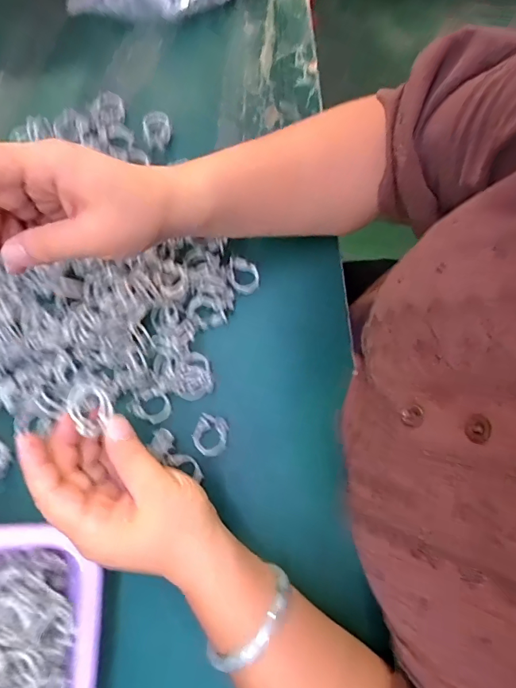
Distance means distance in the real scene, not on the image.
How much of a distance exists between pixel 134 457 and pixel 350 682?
195 mm

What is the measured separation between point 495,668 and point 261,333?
0.250 metres

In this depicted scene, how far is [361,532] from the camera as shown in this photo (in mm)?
258

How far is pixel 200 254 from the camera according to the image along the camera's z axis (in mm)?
362

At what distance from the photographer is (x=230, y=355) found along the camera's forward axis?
352mm

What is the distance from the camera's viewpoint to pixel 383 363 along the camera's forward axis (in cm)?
26.9

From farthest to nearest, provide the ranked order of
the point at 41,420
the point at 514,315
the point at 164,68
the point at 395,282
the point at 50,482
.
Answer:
1. the point at 164,68
2. the point at 41,420
3. the point at 395,282
4. the point at 50,482
5. the point at 514,315

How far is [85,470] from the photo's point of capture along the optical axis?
26.6cm

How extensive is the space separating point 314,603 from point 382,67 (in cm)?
164.1

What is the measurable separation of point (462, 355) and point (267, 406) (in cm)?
17.1

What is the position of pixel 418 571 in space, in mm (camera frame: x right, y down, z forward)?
(83, 118, 215)

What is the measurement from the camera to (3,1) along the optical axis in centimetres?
40.9

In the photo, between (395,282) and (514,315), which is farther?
(395,282)

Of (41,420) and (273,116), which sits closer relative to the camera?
(41,420)

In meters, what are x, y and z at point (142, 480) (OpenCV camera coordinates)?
(-0.069, 0.081, 0.249)

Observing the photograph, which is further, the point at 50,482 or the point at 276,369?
the point at 276,369

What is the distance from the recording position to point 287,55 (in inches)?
15.92

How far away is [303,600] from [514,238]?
10.59 inches

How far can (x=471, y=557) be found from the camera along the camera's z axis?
192 millimetres

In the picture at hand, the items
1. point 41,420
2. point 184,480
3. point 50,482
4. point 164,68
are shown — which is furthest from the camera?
point 164,68

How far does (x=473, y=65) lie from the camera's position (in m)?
0.278

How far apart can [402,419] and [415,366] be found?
0.032 m

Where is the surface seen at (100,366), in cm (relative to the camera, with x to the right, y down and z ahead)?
(-12.9, 1.9, 34.2)
